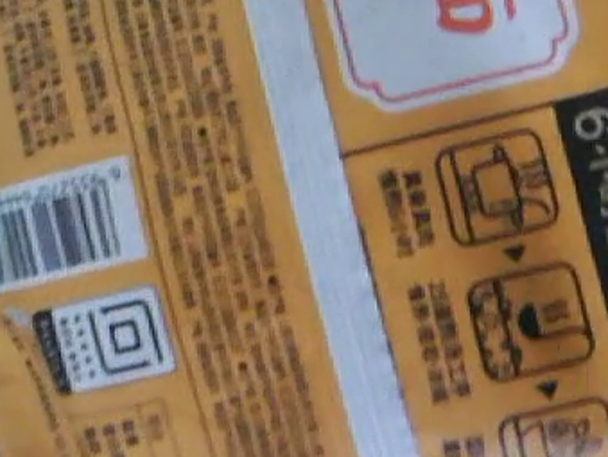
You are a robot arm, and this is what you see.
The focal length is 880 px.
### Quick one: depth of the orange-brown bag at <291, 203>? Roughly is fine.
13 centimetres

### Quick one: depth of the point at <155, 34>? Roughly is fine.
14 centimetres

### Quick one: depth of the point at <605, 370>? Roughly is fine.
14 centimetres

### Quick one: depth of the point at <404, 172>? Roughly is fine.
13 centimetres

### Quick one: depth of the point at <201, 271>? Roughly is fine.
14 centimetres

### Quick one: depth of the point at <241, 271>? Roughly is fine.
14 centimetres

